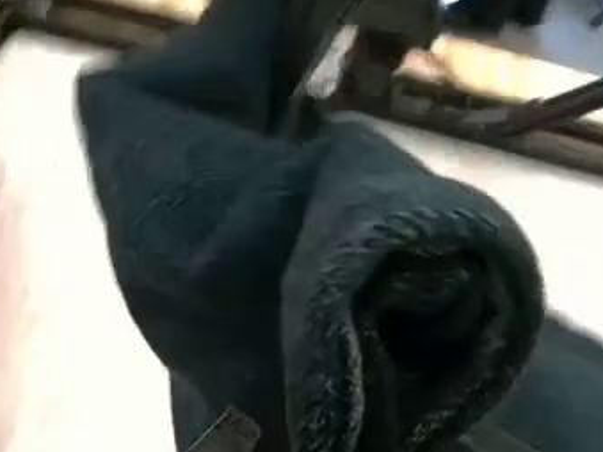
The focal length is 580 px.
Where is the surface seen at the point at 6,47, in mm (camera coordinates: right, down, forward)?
(-326, -197, 633)

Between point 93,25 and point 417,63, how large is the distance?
1.285 ft

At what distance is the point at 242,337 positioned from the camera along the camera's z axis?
0.12 metres

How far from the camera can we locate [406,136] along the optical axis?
2.159 feet

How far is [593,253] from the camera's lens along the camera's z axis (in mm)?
591

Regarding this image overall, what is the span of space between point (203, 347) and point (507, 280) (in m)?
0.07

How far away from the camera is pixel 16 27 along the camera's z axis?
663 millimetres

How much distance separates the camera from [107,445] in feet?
1.21

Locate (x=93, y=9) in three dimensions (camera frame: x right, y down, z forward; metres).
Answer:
(-0.245, -0.253, 0.683)

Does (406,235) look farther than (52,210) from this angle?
No

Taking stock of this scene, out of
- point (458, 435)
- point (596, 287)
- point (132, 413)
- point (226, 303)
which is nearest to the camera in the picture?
point (458, 435)

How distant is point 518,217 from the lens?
604mm

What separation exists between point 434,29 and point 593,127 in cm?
31.2

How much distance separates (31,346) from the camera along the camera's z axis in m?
0.41

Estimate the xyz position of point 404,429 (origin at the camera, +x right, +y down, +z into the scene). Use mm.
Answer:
(12, 25, 69)

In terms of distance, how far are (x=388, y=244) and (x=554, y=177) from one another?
65.7 cm

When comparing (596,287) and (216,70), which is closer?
(216,70)

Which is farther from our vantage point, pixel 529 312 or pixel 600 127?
pixel 600 127

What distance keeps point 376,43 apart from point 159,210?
530 millimetres

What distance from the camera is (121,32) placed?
0.66 metres

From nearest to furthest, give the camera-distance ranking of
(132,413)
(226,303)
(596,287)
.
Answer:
1. (226,303)
2. (132,413)
3. (596,287)

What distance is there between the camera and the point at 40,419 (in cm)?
37.3

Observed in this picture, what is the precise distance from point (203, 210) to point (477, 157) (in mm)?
585
